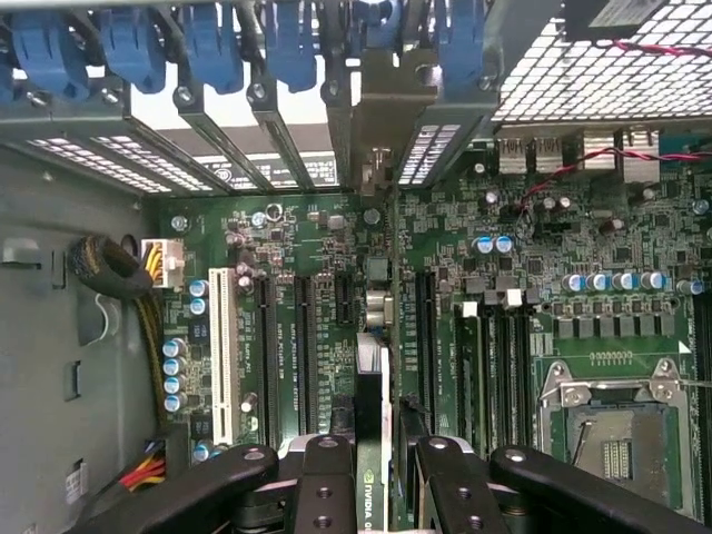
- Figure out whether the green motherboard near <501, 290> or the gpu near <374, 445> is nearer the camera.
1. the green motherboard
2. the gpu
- 2
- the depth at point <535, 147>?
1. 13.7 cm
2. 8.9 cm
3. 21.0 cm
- 3
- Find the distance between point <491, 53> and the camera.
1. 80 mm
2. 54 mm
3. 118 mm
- 3
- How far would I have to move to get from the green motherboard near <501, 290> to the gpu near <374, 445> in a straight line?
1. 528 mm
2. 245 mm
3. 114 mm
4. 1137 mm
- 3
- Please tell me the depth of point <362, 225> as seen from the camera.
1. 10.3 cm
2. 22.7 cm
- 2
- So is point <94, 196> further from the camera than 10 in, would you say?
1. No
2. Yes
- 1
